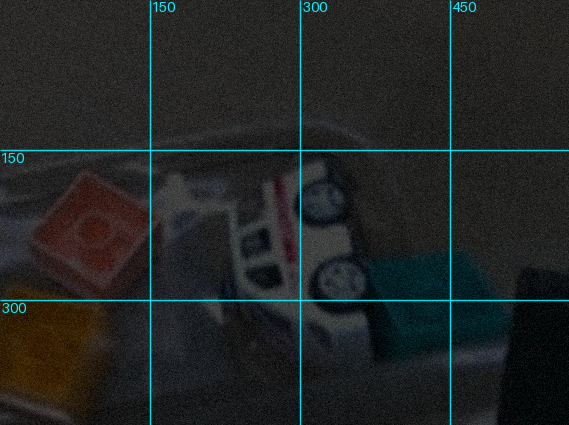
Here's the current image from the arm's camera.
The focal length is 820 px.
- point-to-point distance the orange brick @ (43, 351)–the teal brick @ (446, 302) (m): 0.120
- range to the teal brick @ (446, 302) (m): 0.252
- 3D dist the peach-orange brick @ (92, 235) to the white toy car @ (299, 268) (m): 0.070
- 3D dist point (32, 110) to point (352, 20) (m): 0.114
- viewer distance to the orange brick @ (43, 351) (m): 0.236
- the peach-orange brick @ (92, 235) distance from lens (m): 0.262
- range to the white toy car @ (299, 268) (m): 0.240
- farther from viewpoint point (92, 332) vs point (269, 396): point (92, 332)
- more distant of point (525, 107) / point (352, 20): point (352, 20)
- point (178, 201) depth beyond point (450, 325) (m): 0.055
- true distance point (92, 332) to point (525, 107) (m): 0.135
